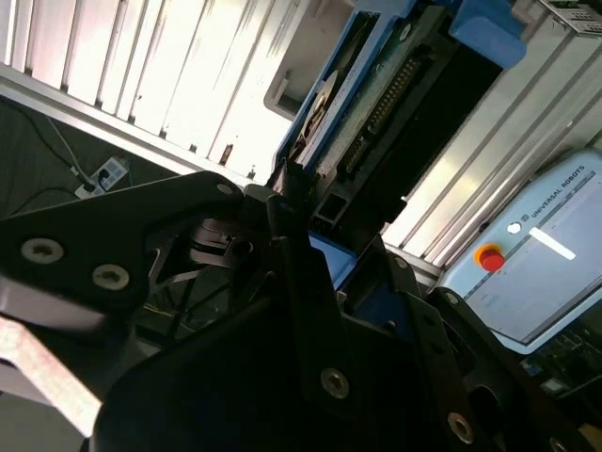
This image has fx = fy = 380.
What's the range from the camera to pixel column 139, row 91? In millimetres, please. Close to 440 millimeters.
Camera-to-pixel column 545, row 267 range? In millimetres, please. About 526 millimeters.
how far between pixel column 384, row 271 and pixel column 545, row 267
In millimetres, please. That's roughly 520 millimeters.
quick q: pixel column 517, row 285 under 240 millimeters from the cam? No.
